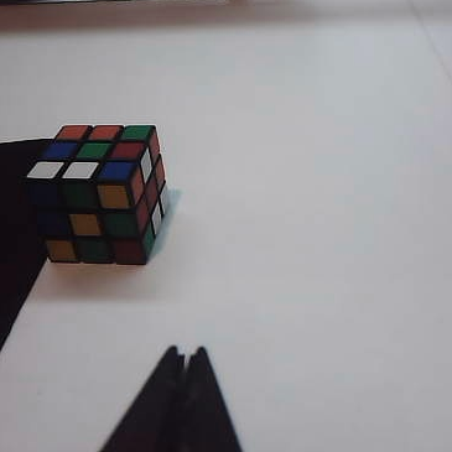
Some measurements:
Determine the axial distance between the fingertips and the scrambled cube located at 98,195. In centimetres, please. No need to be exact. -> 17
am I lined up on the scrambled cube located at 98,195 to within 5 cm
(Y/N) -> N.
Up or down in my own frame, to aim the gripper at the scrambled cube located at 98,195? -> down
